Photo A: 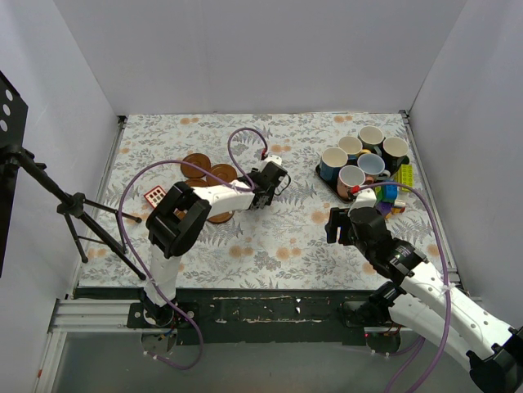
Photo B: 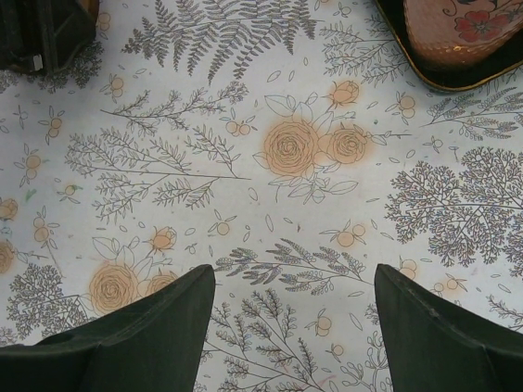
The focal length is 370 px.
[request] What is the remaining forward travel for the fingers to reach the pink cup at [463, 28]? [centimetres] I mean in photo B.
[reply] roughly 11.0 cm
